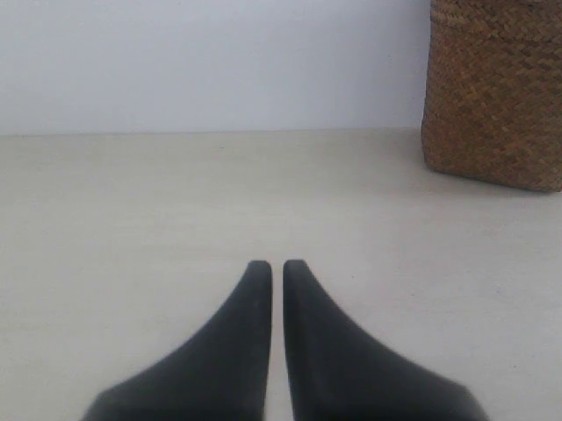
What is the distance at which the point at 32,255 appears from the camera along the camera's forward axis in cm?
44.1

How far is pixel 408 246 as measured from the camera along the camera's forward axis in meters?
0.444

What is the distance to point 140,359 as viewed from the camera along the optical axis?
0.334m

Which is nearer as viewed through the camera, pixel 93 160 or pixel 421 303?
pixel 421 303

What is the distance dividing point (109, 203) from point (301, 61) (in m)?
0.326

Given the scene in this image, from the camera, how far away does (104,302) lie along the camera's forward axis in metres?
0.385

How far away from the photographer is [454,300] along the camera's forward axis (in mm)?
379

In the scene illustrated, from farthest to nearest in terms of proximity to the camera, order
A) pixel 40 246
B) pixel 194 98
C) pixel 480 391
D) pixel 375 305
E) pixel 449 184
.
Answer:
pixel 194 98 → pixel 449 184 → pixel 40 246 → pixel 375 305 → pixel 480 391

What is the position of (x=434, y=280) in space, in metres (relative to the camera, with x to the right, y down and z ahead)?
(0.143, 0.082, 0.401)

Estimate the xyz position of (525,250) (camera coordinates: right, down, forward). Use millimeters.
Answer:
(245, 59, 435)

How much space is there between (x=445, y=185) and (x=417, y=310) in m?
0.224

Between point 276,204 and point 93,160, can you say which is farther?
point 93,160

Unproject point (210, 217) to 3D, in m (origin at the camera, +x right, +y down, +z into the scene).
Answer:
(-0.079, 0.030, 0.494)

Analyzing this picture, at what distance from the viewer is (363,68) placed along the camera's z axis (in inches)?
24.64

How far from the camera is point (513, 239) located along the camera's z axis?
1.478 ft

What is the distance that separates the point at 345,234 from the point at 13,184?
43.2cm

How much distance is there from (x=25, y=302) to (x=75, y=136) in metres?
0.375

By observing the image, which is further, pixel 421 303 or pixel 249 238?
pixel 249 238

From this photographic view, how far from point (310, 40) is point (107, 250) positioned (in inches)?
15.07

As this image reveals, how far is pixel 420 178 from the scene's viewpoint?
55.9 cm

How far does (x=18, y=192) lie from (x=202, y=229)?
0.257 metres

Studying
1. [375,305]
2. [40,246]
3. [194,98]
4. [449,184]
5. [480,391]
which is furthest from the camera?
[194,98]

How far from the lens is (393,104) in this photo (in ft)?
2.160
